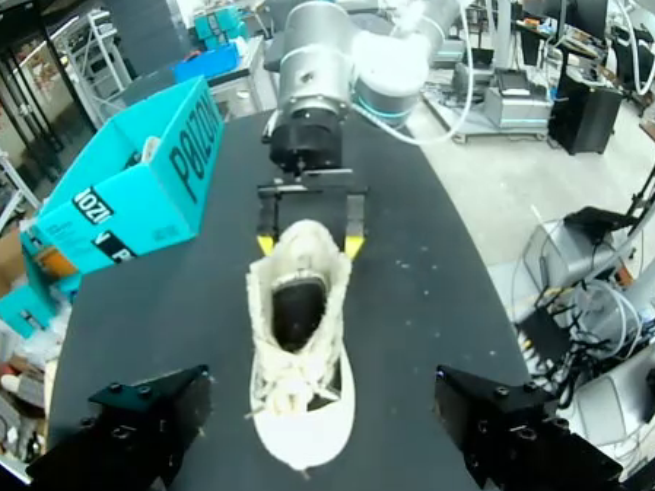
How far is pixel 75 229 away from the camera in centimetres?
38.6

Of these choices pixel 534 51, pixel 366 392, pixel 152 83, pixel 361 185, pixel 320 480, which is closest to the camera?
pixel 320 480

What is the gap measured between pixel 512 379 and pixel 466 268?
0.478 ft

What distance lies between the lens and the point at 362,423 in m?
0.26

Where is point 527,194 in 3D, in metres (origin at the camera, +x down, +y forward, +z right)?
(-0.288, 1.380, 1.061)

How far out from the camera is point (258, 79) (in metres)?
1.32

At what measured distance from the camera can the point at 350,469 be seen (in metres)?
0.23

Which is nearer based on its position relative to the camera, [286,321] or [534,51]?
[286,321]

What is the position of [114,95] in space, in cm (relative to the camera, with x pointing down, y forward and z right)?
(-199.6, 292.3, -270.7)

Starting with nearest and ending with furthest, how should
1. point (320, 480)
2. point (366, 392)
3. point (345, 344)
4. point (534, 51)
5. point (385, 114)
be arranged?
point (320, 480), point (366, 392), point (345, 344), point (385, 114), point (534, 51)

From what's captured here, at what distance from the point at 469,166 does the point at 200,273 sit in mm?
1598

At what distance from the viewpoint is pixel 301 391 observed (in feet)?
0.73

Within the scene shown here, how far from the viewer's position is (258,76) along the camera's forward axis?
1.31m

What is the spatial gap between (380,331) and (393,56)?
1.191 feet

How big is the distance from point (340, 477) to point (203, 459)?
0.15 meters

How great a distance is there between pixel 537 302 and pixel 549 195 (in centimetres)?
82.0

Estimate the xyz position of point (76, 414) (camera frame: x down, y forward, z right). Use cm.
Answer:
(24.3, 28.9, -37.2)

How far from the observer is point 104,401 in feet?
0.19

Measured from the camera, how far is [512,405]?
0.198ft

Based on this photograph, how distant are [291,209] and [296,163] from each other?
0.14m

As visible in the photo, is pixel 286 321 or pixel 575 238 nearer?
pixel 286 321

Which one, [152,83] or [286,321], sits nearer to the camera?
[286,321]

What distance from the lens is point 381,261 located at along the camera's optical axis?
1.237 ft
